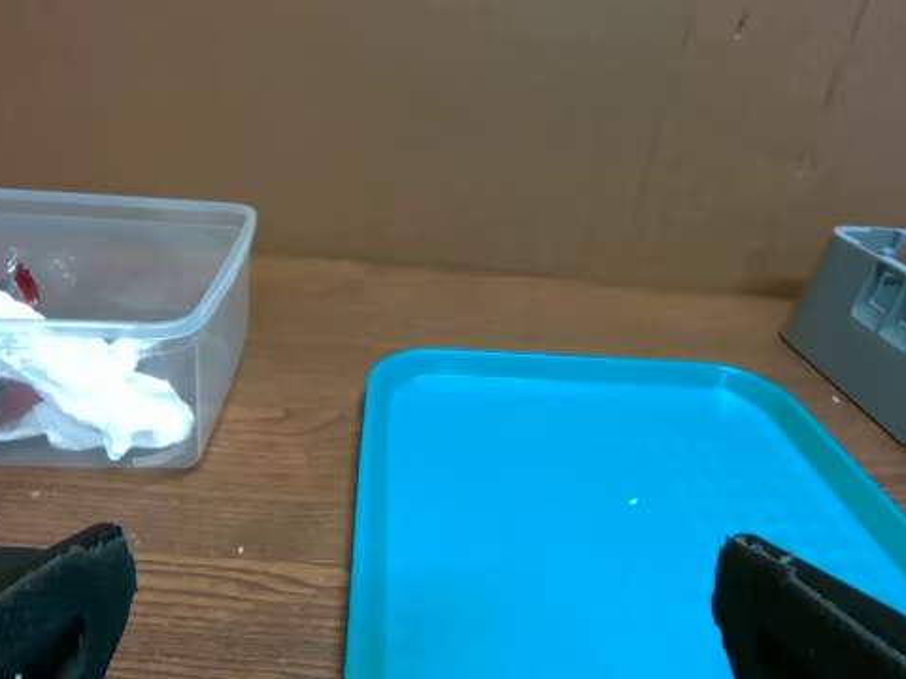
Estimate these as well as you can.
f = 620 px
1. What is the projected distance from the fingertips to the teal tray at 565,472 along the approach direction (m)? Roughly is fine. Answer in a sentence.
The approach-axis offset between the TCP and the teal tray at 565,472 is 0.22 m.
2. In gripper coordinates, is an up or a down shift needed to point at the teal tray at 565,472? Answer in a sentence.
In the gripper's own frame, the vertical direction toward the teal tray at 565,472 is down.
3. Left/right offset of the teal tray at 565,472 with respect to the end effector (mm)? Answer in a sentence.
The left-right offset of the teal tray at 565,472 with respect to the end effector is 83 mm right.
